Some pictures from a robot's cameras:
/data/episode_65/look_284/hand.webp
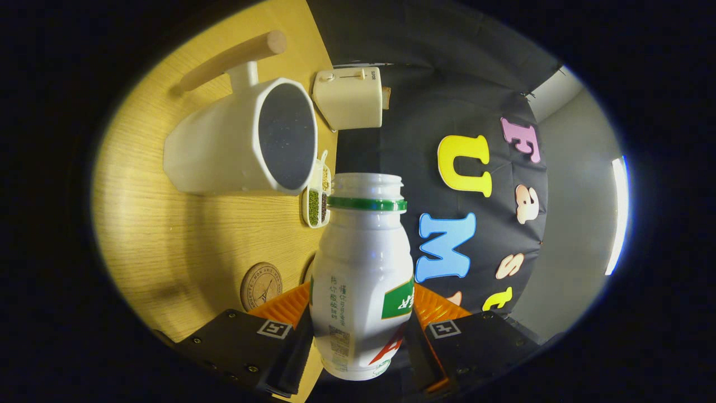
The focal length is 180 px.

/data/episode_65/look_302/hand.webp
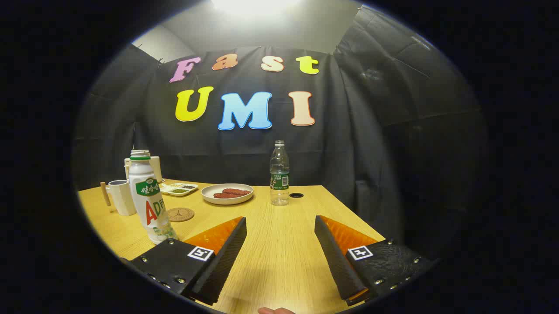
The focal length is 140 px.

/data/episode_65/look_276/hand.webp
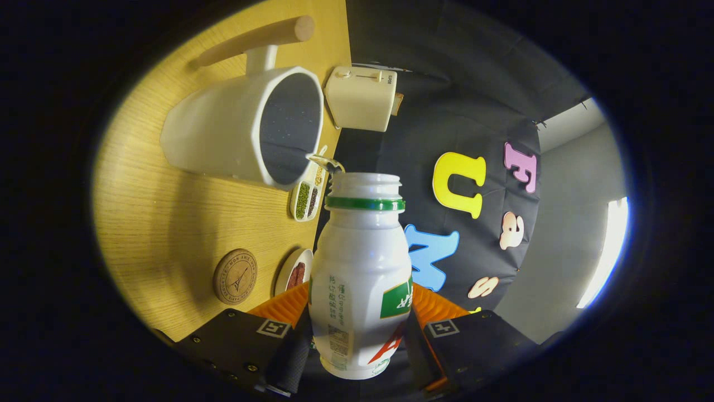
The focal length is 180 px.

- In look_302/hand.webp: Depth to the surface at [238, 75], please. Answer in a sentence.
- Its depth is about 85.0 centimeters.
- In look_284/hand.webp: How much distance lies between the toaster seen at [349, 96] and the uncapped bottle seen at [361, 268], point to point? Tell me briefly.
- Straight line: 42.8 centimeters.
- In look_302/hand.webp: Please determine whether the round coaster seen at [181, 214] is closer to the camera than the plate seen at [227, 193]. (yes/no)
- Yes
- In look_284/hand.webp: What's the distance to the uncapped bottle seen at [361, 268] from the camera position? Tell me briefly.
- 7.6 centimeters or so.
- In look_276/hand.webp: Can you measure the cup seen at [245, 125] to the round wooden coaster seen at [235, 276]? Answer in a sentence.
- They're about 19.0 centimeters apart.
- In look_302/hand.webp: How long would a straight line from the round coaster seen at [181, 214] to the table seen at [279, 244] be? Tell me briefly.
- Roughly 29.1 centimeters in a straight line.
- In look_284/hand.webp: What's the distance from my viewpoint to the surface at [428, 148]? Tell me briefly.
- Close to 76.0 centimeters.
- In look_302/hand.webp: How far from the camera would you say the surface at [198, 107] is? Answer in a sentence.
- The surface at [198, 107] sits about 83.2 centimeters away.
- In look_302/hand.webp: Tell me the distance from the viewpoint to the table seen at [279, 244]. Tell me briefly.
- Roughly 22.7 centimeters from the viewpoint.
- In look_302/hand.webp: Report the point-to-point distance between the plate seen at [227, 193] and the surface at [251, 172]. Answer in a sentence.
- I get 39.2 centimeters.
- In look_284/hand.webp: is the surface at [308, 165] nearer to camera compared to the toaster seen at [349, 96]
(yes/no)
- Yes
